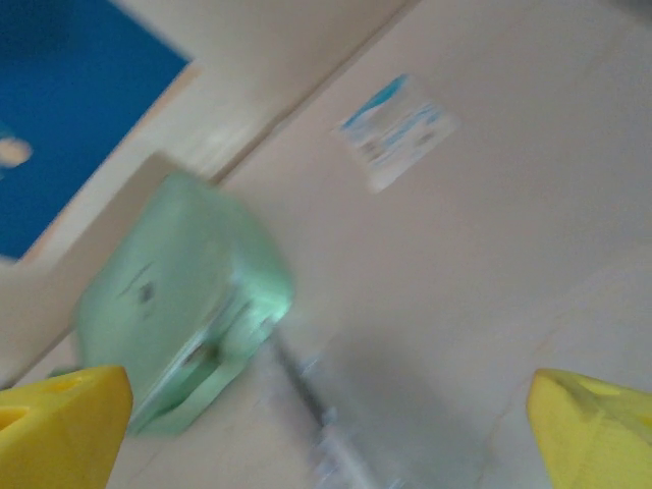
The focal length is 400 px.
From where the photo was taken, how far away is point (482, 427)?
287 millimetres

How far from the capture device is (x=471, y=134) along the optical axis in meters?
0.365

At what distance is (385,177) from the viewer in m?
0.405

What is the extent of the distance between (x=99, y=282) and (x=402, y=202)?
389 millimetres

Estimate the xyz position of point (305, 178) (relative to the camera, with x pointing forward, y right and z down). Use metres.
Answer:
(0.476, -0.023, -0.078)

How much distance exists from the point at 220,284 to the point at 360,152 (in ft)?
0.668

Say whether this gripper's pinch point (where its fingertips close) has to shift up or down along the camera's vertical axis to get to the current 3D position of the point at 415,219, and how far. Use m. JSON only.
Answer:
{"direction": "up", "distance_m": 0.057}

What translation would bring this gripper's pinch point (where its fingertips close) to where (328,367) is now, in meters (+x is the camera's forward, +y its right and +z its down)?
(0.284, 0.003, 0.082)

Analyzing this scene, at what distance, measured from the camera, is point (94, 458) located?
8.2 centimetres

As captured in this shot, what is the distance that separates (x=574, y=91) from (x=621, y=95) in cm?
3.3

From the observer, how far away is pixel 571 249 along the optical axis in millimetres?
289

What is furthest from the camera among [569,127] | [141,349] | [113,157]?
[113,157]

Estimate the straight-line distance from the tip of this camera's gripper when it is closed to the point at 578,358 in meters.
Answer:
0.245

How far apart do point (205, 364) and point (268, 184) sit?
0.235 m

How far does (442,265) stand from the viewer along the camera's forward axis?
34.2 cm

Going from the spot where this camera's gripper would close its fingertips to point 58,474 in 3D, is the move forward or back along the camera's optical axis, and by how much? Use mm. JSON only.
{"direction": "back", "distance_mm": 22}

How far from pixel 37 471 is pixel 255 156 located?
0.509 metres

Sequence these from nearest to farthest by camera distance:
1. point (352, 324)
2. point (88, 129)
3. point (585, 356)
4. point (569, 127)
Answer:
point (585, 356)
point (569, 127)
point (352, 324)
point (88, 129)

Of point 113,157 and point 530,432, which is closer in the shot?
point 530,432

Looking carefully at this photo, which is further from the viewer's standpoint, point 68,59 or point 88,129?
point 88,129

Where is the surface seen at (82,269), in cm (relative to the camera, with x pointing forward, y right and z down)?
(64.7, -39.4, 4.1)

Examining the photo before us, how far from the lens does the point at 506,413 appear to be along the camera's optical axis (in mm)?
281

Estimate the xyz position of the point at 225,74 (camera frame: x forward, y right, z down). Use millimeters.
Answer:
(482, -119, -206)

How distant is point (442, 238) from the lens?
1.147ft

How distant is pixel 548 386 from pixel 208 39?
1.572 ft

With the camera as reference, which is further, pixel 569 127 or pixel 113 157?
pixel 113 157

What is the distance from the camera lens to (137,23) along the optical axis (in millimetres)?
414
